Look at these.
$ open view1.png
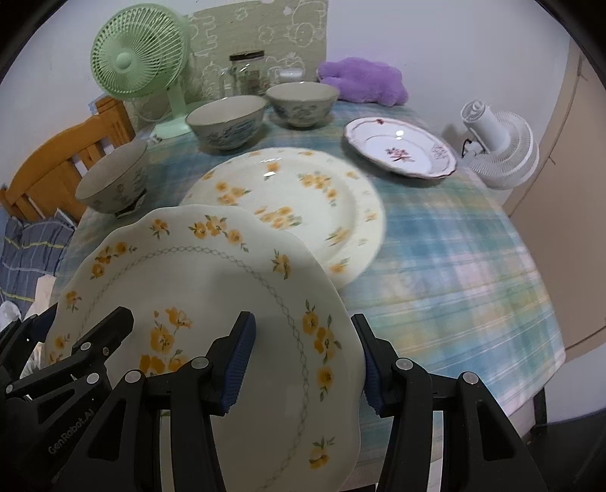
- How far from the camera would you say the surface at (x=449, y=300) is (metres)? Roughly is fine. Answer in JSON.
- {"estimate_m": 0.19}
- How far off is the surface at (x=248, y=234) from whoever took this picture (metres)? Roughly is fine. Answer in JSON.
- {"estimate_m": 0.13}
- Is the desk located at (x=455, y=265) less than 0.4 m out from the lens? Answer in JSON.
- {"estimate": true}
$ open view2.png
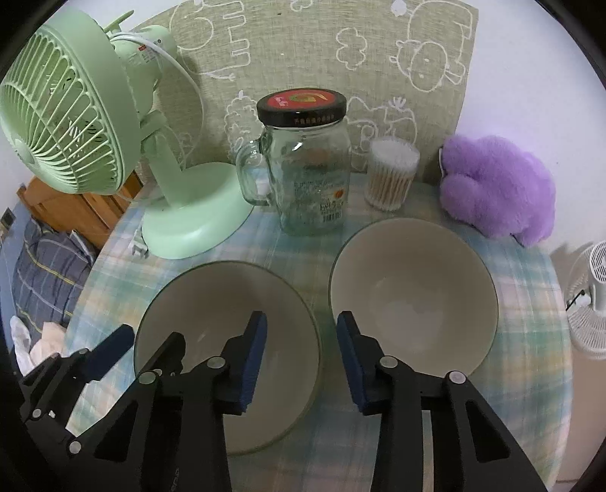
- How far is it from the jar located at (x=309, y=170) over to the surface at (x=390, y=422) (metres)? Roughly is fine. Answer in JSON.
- {"estimate_m": 0.17}
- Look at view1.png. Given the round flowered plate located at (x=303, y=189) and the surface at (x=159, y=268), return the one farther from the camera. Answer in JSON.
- {"estimate": "round flowered plate located at (x=303, y=189)"}
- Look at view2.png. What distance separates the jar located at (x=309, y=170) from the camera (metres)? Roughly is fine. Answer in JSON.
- {"estimate_m": 0.18}
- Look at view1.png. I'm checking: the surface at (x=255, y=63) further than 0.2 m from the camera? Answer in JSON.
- {"estimate": true}
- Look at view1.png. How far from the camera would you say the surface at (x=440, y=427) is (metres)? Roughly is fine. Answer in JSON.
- {"estimate_m": 0.13}
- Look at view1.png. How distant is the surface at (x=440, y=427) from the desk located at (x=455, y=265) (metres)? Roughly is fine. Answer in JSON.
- {"estimate_m": 0.16}
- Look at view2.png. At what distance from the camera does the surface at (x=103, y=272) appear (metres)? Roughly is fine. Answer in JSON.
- {"estimate_m": 0.24}
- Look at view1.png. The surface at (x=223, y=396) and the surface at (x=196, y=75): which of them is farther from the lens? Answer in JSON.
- {"estimate": "surface at (x=196, y=75)"}
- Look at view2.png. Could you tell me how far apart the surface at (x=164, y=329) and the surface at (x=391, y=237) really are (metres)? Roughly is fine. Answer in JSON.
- {"estimate_m": 0.18}
